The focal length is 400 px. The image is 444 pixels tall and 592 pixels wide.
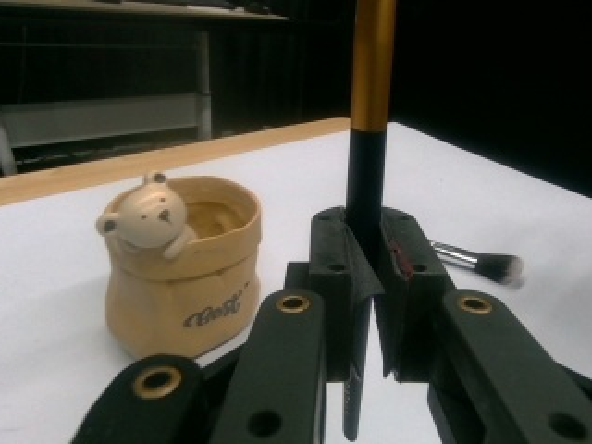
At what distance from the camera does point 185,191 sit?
0.238 m

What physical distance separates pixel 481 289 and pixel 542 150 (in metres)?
0.498

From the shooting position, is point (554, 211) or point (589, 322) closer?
point (589, 322)

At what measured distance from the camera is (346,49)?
1.437 metres

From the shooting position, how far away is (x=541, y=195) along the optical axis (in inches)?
17.84

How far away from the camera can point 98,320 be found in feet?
0.792

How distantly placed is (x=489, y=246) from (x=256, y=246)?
0.234 m

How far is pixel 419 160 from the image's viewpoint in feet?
1.665

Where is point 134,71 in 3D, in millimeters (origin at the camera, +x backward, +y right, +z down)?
(-1597, -627, -587)

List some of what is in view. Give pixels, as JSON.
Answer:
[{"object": "gold-and-black handle", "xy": [370, 139]}]

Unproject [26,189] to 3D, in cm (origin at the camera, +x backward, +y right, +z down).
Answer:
(-39.8, -25.7, -3.1)

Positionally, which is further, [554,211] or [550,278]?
[554,211]

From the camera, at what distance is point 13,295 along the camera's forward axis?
0.254m

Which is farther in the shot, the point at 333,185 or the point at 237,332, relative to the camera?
the point at 333,185

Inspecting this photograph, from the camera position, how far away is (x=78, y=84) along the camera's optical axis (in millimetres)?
1501

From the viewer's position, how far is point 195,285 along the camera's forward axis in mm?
195

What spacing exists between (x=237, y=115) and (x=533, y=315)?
6.837ft

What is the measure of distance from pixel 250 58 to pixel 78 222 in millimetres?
2006
